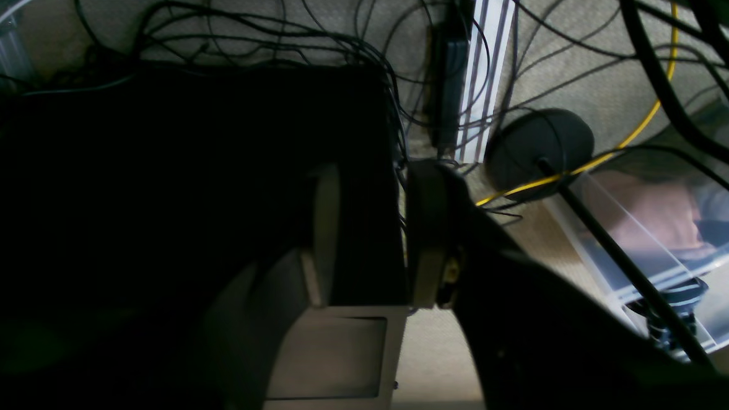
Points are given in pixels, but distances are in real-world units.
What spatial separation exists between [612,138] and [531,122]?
0.180 m

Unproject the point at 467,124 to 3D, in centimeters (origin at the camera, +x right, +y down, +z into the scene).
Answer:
(19.0, -14.6, 60.8)

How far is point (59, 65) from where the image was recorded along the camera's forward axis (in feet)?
1.832

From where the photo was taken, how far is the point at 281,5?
0.505 meters

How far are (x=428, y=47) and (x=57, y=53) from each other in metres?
0.588

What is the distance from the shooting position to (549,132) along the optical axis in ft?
2.009

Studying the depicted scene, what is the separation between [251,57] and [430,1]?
29.0 cm

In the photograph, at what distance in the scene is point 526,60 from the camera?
0.552m

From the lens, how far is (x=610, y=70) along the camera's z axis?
555mm

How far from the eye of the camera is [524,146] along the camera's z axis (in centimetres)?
63.1

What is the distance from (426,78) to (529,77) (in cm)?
18.1

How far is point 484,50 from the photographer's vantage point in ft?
1.750

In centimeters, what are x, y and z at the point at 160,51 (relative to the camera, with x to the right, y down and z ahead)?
(-32.2, -24.4, 54.8)

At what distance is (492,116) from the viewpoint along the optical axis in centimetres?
60.6

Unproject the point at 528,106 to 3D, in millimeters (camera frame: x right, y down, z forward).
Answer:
(299, -179, 599)

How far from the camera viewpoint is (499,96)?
23.15 inches

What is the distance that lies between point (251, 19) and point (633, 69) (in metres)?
0.637

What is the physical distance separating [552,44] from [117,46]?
27.28 inches
